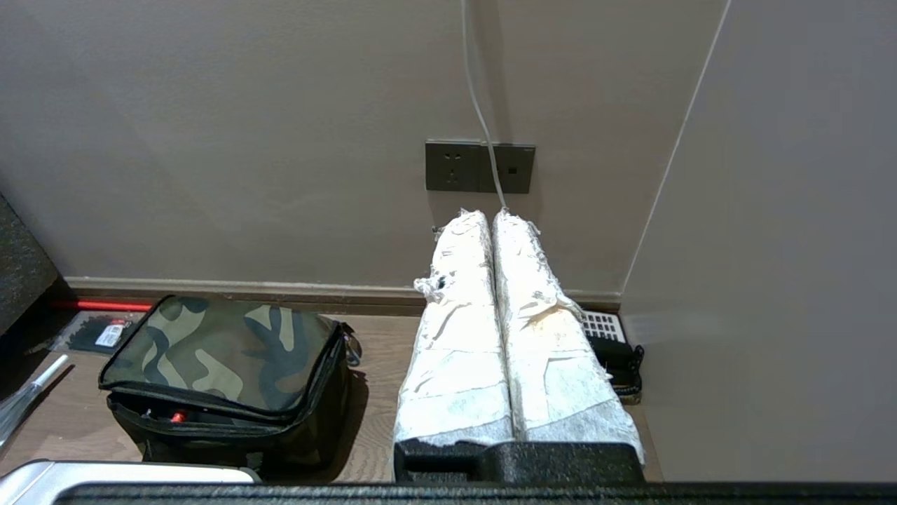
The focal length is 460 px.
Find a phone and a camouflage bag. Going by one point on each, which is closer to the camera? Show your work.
Phone: at (614, 348), depth ~ 85.4 cm
Camouflage bag: at (223, 348), depth ~ 70.4 cm
Compare the depths: 70.4 < 85.4
Answer: camouflage bag
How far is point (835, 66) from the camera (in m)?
0.427
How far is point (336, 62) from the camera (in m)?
0.660
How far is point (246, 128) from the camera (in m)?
0.731
